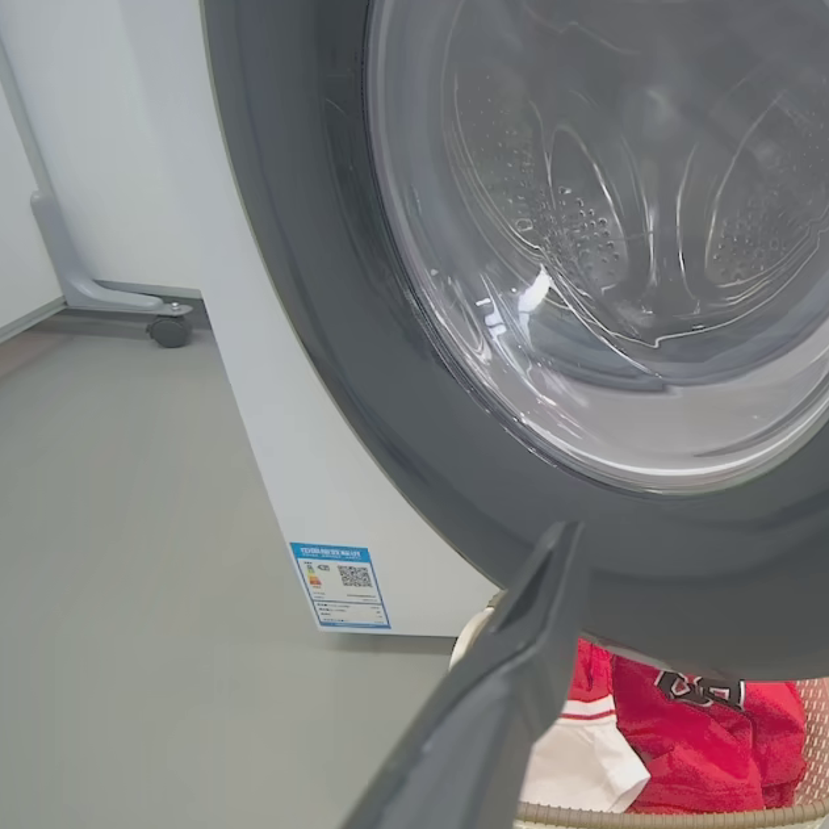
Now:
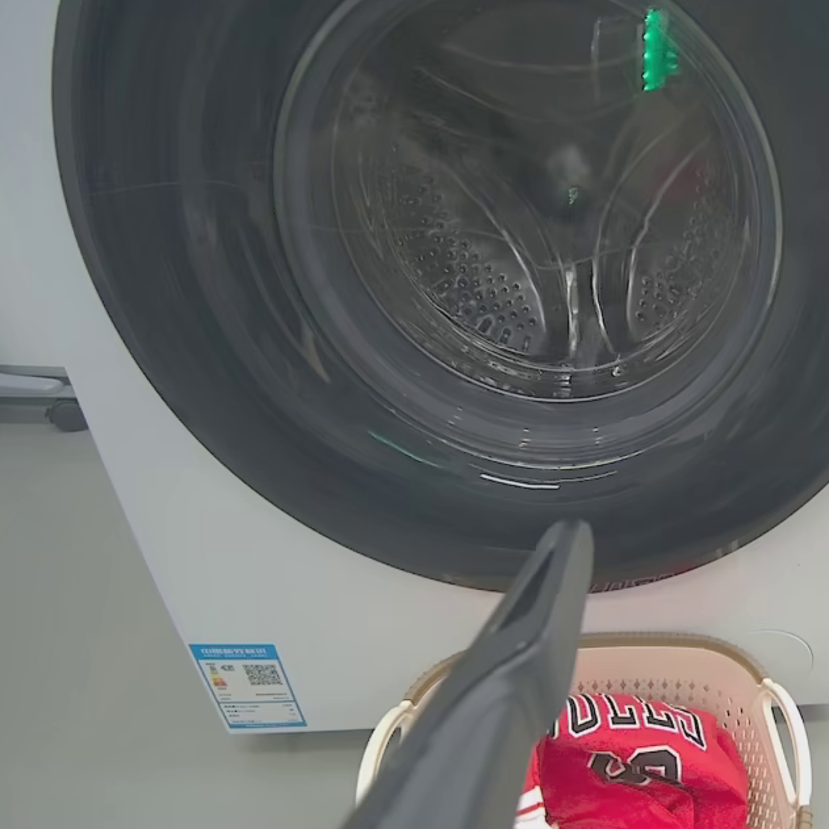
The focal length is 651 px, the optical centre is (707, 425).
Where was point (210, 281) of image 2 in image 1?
[331, 196]
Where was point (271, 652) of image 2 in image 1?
[364, 555]
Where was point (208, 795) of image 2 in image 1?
[300, 684]
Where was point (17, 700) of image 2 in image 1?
[127, 588]
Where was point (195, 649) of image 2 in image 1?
[295, 547]
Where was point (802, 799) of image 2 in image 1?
out of view
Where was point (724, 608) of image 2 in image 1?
hidden
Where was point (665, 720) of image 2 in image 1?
hidden
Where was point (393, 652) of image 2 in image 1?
hidden
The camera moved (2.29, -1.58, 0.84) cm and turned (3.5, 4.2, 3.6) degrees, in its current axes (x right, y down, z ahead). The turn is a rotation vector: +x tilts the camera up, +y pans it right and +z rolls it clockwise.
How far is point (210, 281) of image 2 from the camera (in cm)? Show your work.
In image 1: (331, 196)
Lens distortion: too large to triangulate
Depth: about 34.9 cm
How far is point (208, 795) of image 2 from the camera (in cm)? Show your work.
In image 1: (300, 684)
Lens distortion: too large to triangulate
Depth: about 50.5 cm
